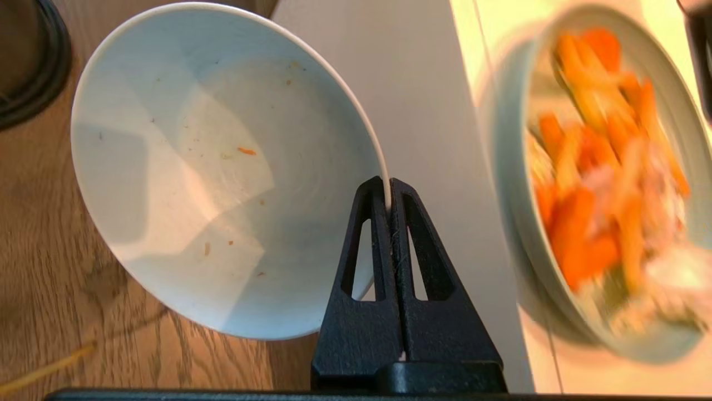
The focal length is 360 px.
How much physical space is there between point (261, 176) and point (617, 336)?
0.196 meters

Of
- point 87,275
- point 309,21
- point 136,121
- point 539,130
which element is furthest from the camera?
point 87,275

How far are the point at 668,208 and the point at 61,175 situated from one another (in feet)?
1.918

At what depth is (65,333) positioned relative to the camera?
0.409 m

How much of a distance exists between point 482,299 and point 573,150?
0.298ft

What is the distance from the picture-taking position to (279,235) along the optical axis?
0.568ft

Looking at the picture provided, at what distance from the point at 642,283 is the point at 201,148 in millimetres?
240

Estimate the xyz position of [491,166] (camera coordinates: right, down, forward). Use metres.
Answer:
(0.068, -0.019, 0.181)

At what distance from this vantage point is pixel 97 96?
4.84 inches

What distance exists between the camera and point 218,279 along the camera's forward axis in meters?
0.160

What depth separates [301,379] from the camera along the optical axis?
1.718ft

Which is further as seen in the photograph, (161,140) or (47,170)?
(47,170)

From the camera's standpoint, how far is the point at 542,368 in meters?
0.184

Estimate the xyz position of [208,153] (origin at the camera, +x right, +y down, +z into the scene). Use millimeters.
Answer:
(-66, -22, 161)

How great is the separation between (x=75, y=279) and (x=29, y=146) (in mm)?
167

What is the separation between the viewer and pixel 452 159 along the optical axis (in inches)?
7.98

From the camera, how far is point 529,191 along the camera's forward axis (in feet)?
0.514

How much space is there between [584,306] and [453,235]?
74 mm

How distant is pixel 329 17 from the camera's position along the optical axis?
309 mm

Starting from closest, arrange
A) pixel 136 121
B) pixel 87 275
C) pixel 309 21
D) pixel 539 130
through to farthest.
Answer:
pixel 136 121, pixel 539 130, pixel 309 21, pixel 87 275

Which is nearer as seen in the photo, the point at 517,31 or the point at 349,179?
the point at 349,179

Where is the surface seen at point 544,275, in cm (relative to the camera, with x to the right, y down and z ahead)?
(8.7, 3.3, 16.5)

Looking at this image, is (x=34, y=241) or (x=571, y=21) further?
(x=34, y=241)
